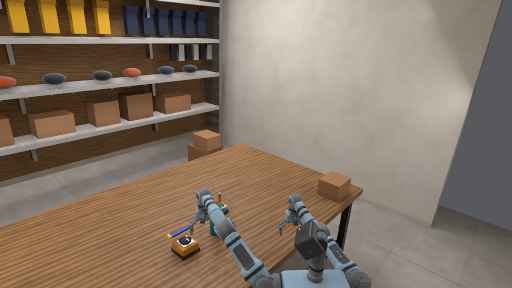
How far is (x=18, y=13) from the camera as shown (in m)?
2.907

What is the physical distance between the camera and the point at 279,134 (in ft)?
15.190

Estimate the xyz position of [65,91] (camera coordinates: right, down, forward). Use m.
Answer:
(-2.027, -0.559, 3.203)

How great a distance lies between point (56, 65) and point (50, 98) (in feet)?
1.246

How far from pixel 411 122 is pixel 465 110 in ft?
1.669

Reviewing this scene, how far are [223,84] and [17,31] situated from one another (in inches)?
112.50

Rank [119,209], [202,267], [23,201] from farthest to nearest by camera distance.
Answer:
[23,201], [119,209], [202,267]

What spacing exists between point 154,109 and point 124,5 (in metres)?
1.434

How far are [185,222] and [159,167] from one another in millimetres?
2732

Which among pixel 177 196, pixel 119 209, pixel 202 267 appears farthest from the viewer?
pixel 177 196

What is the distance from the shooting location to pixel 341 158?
4024mm

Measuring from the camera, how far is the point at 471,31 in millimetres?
2804

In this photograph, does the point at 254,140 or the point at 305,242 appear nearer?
the point at 305,242

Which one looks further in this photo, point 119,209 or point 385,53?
point 385,53

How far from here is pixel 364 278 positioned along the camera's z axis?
4.294 ft

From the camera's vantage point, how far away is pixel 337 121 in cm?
393.1

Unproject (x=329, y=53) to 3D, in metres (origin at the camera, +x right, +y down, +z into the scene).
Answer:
(0.922, -1.135, 3.776)

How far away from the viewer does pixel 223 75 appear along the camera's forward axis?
512.7 cm

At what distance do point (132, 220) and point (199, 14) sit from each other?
3389 mm

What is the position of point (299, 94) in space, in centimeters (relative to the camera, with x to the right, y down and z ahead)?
(60.9, -69.3, 421.5)

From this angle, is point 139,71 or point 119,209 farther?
point 139,71

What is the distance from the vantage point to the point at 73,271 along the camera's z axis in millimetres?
1597

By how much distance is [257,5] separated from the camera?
14.166ft
